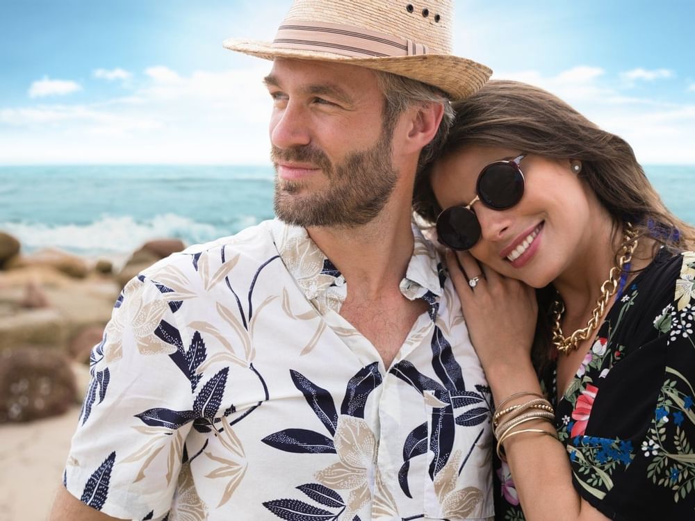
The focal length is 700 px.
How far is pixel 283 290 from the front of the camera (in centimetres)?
200

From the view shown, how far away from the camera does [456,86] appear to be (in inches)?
87.4

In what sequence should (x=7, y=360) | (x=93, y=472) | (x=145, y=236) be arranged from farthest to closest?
(x=145, y=236) > (x=7, y=360) > (x=93, y=472)

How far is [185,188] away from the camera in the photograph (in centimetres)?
1905

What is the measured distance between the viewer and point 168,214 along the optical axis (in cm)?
1806

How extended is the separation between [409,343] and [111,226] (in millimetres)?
16547

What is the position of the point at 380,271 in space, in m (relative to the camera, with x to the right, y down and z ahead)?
(0.11, 0.03, 2.23)

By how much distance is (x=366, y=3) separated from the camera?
2.02 m

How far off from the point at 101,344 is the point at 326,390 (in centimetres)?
61

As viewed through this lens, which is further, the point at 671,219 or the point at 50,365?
the point at 50,365

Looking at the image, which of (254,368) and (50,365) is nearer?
(254,368)

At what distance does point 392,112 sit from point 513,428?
1.01m

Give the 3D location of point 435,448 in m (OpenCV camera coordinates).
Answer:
(0.25, 0.53, 1.97)

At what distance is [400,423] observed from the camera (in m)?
1.93

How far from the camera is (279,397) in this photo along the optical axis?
1862 mm

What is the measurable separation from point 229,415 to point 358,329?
0.44 m

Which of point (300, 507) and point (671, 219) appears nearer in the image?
point (300, 507)

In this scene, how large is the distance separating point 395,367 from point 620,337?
2.03 ft

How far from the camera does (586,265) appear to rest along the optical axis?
218 centimetres

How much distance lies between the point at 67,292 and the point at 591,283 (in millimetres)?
10324

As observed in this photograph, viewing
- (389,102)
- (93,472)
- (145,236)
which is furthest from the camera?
(145,236)

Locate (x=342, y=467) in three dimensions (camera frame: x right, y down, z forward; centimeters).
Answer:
(-1, 55, 186)

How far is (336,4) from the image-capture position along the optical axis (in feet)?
6.61
